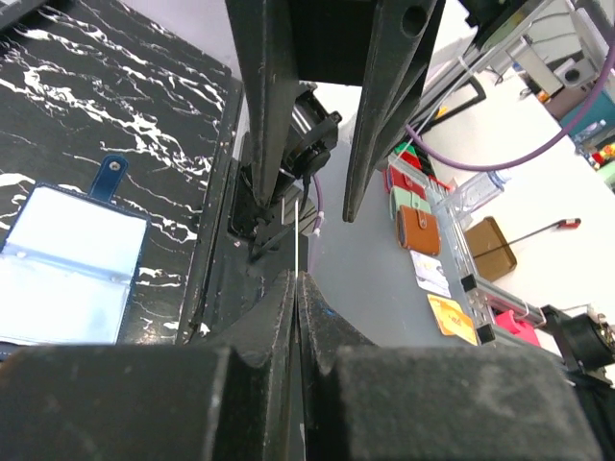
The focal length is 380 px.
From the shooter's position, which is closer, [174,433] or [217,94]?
[174,433]

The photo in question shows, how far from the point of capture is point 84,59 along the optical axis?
0.46 metres

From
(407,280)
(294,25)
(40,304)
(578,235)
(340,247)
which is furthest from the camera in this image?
(578,235)

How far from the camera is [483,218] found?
2.51m

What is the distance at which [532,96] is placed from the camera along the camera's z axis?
2.37 meters

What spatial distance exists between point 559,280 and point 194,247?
238.4cm

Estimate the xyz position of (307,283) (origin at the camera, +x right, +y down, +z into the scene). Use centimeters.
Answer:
(0.3, 1.7, 12.9)

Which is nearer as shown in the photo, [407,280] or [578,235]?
[407,280]

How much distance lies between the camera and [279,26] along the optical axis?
154 mm

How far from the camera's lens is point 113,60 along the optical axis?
0.49 metres

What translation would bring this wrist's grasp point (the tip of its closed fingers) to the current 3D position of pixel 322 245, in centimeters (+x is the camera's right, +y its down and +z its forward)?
(3.3, -0.1, 38.8)

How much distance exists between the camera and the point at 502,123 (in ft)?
8.05

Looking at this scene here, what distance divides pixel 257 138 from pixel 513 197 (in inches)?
104.23

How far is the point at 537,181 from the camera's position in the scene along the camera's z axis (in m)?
2.32

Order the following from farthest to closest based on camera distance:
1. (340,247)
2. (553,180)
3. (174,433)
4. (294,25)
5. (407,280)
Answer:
1. (553,180)
2. (407,280)
3. (340,247)
4. (294,25)
5. (174,433)

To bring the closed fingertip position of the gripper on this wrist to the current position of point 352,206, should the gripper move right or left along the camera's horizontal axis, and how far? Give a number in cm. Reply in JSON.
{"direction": "right", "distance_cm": 2.4}

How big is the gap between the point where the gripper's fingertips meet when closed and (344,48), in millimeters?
113

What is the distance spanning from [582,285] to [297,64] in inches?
96.96

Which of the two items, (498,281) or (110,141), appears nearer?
(110,141)

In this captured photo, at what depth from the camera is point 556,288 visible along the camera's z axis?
7.039ft

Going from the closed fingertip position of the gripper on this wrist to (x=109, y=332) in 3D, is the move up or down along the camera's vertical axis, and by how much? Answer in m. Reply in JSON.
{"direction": "down", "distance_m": 0.061}

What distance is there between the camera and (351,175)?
15.7 centimetres

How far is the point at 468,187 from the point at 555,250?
186.5cm

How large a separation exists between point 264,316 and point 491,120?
285.3 centimetres

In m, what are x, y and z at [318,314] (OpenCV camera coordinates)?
(0.005, 0.021, 0.097)

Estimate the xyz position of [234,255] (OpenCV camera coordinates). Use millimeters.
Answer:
(-75, 26, 433)

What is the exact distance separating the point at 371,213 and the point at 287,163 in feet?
0.93
